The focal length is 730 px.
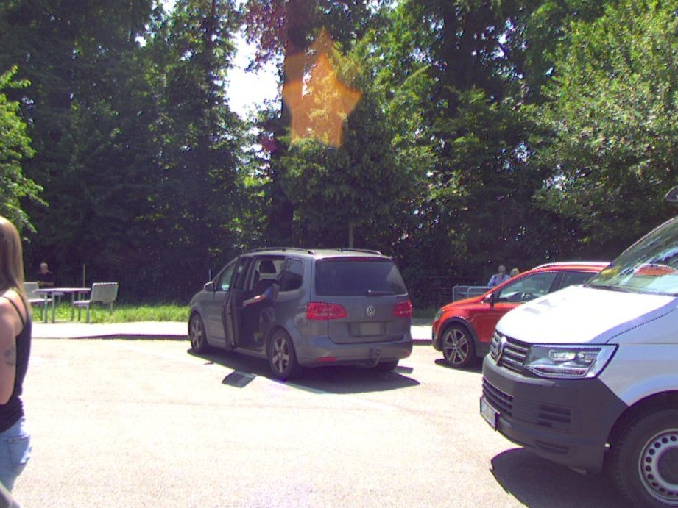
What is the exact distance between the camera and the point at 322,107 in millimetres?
18830

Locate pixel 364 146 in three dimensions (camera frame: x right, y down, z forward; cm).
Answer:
(62, -279, 1990)

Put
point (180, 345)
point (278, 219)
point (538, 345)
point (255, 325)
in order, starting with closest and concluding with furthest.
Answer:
1. point (538, 345)
2. point (255, 325)
3. point (180, 345)
4. point (278, 219)

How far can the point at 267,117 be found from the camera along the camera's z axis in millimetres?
28380

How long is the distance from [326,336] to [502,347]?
3609 mm

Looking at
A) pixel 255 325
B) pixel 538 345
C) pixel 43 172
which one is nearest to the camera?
pixel 538 345

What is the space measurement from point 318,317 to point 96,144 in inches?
801

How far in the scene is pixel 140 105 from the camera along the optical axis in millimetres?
29413

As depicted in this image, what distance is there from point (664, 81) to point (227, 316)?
1416cm

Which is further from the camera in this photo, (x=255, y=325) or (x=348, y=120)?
(x=348, y=120)

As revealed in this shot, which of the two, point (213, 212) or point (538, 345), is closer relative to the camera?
point (538, 345)

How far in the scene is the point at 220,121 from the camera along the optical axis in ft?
85.3

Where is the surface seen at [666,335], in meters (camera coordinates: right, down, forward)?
(1.91, 0.46, 4.52)

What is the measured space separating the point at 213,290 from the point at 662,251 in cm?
661

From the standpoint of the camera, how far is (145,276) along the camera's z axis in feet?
88.9

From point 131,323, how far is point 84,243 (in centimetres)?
1356

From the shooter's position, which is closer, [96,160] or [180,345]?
[180,345]

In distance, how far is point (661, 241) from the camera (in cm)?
601

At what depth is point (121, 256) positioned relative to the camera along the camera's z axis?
27.4 meters

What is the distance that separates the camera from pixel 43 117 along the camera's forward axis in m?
26.0

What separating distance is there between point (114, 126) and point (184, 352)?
1827 cm

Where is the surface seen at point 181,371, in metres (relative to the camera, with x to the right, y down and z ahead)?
(-2.07, 1.48, 9.38)

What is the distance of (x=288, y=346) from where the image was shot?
9.13 m
